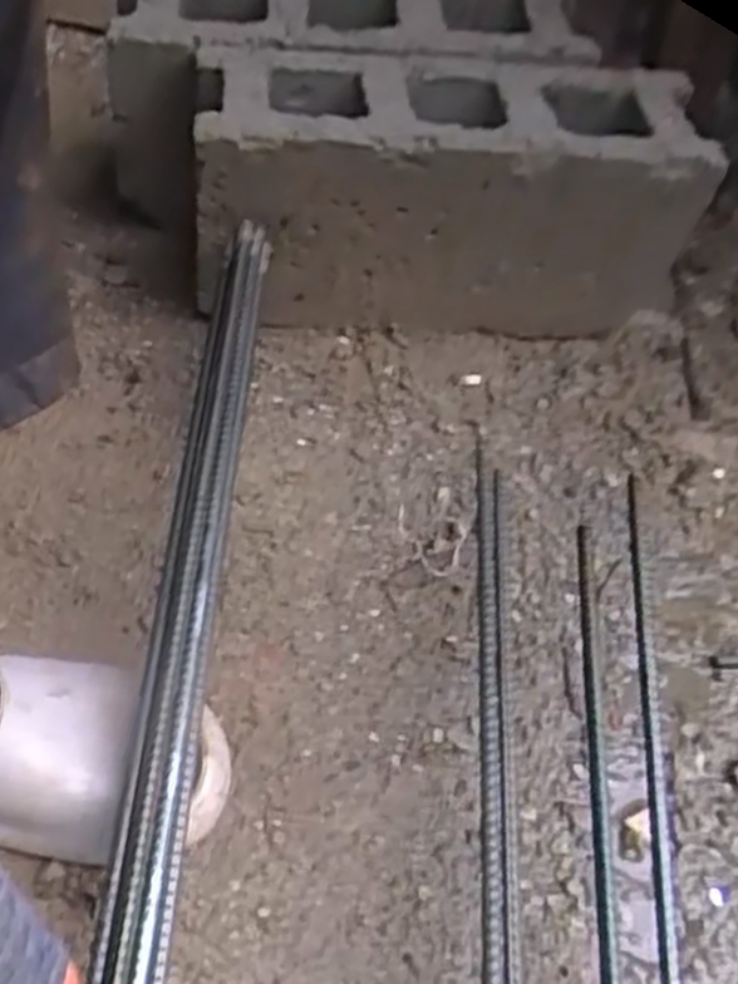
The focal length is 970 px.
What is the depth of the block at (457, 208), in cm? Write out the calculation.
Endpoints: (195, 151), (726, 172)
True span ≈ 45.1 cm
Apparent span = sqrt((726 - 195)^2 + (172 - 151)^2) = 531 px
Depth = focal length * true span / apparent span = 970 * 45.1 / 531 = 82.4 cm
